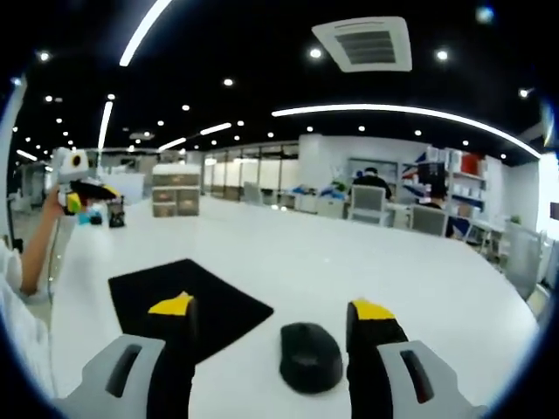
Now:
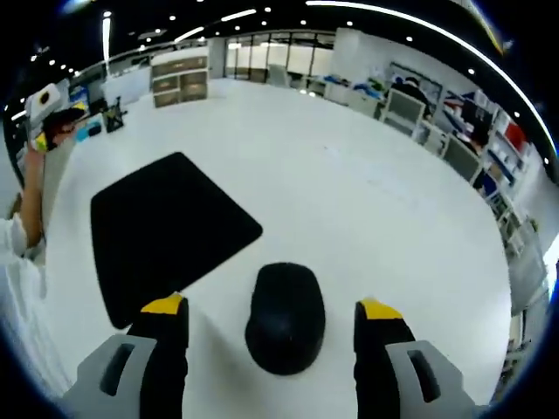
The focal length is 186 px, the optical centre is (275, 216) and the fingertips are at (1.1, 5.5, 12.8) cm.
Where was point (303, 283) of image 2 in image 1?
[319, 331]
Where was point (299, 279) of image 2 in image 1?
[316, 329]
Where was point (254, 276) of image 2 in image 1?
[277, 335]
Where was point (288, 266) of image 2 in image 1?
[305, 323]
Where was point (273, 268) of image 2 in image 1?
[290, 326]
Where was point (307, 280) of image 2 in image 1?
[322, 331]
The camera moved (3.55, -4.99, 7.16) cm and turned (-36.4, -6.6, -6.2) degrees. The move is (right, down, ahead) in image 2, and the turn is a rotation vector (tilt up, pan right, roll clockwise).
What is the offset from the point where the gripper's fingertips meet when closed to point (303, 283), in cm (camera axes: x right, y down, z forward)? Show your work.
Same point in image 1: (319, 331)
Lens distortion: too large to triangulate
Depth ≈ 13.9 cm
Right of the camera ≈ 2.2 cm
Down from the camera ≈ 5.3 cm
Offset = (right, down, depth) - fingertips = (2.2, 5.3, 13.9) - (1.1, 5.5, 12.8) = (1.1, -0.2, 1.1) cm
Between the fingers? maybe
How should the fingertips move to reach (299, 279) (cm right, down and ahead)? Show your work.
Same point in image 1: (316, 329)
Lens distortion: too large to triangulate
Depth ≈ 14.1 cm
Right of the camera ≈ 1.9 cm
Down from the camera ≈ 5.0 cm
Offset = (right, down, depth) - fingertips = (1.9, 5.0, 14.1) - (1.1, 5.5, 12.8) = (0.8, -0.5, 1.3) cm
Between the fingers? maybe
